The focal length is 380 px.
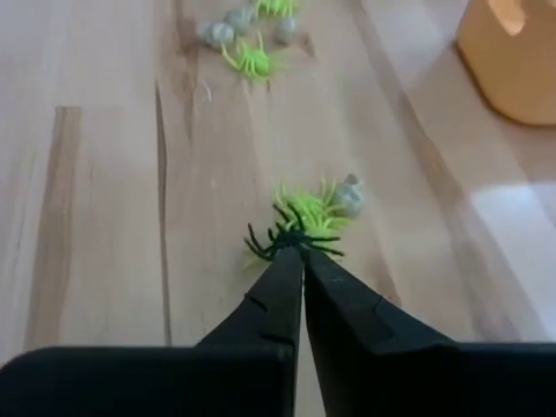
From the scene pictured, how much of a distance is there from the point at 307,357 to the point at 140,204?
8.5 cm

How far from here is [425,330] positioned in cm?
6.4

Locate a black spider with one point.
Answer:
(293, 239)

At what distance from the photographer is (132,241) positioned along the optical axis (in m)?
0.140

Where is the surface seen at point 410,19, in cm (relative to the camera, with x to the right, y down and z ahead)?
(8.6, -12.3, 24.2)

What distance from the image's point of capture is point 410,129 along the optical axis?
0.192 metres

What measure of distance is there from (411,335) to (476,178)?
14.6 centimetres

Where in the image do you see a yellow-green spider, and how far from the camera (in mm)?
(309,205), 156 mm

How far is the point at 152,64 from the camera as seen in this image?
0.187 metres

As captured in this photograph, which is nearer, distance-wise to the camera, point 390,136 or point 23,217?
point 23,217

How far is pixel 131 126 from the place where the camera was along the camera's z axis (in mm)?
166

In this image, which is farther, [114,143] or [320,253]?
[114,143]

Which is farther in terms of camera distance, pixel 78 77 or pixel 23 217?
pixel 78 77

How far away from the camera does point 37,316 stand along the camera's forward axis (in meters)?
0.122

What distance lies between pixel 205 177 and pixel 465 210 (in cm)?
11.7

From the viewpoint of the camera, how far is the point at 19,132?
6.14 inches

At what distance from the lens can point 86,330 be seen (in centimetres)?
12.3

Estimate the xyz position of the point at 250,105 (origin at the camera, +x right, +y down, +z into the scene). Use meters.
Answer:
(-0.013, -0.050, 0.183)

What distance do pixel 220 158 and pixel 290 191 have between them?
3.4cm
